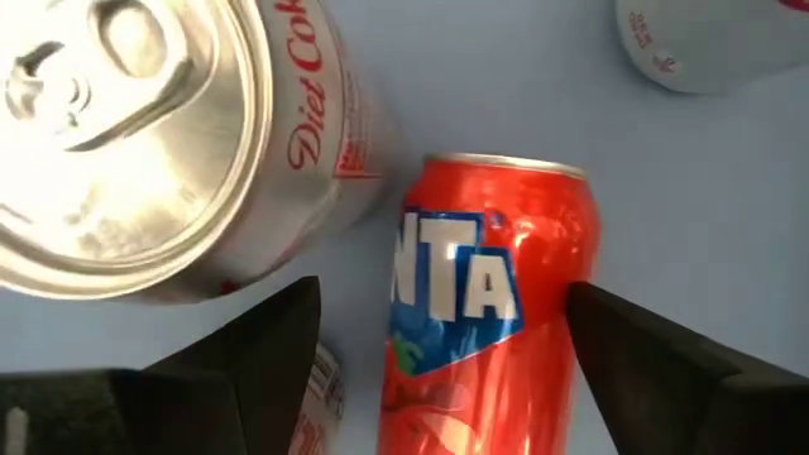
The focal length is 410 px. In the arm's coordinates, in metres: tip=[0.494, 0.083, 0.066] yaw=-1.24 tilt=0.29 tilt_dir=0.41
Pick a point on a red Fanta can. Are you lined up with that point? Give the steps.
Red Fanta can: at (487, 291)
Going straight down, the gripper lands at: (449, 299)
Gap right in the picture: about 0.008 m
Gap up in the picture: about 0.005 m
Picture right, in the arm's axes = (cos(yaw), sin(yaw)) = (cos(-1.24), sin(-1.24)) = (0.325, -0.946)
Picture up, in the arm's axes = (-sin(yaw), cos(yaw)) = (0.946, 0.325)
Move = gap right * picture right + gap up * picture up = 0.008 * (0.325, -0.946) + 0.005 * (0.946, 0.325) = (0.007, -0.006) m
Target = tip + move = (0.494, 0.083) + (0.007, -0.006) = (0.501, 0.077) m
Length of the move = sqrt(0.007^2 + (-0.006)^2) = 0.009 m
Lined up (within 0.02 m)? 0.009 < 0.02, so yes
